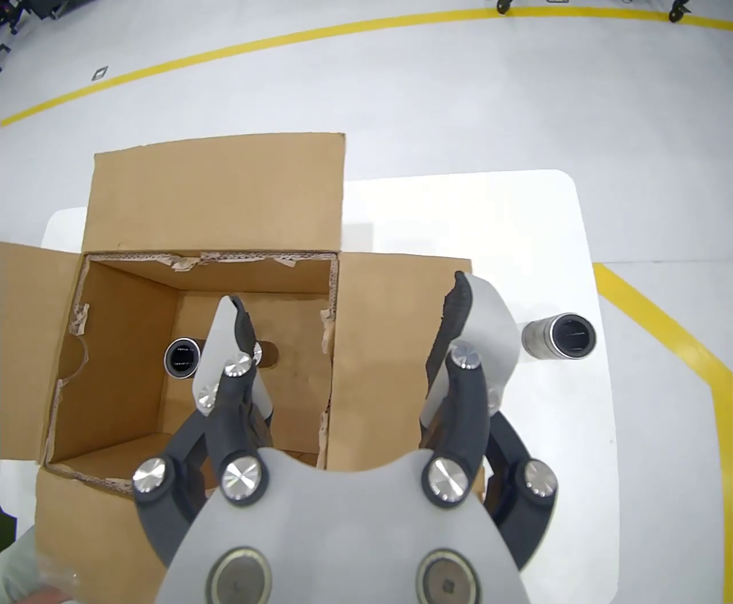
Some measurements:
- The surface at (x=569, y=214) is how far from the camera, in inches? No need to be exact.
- Its depth is about 15 in.
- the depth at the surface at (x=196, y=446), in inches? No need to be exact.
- Estimated at 3 in.
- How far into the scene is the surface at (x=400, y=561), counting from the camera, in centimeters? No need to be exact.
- That's 5 cm.
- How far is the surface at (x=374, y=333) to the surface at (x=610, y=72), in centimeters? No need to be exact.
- It's about 187 cm.
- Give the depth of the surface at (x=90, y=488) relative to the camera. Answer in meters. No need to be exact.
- 0.23 m from the camera.
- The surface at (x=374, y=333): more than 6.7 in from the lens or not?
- yes
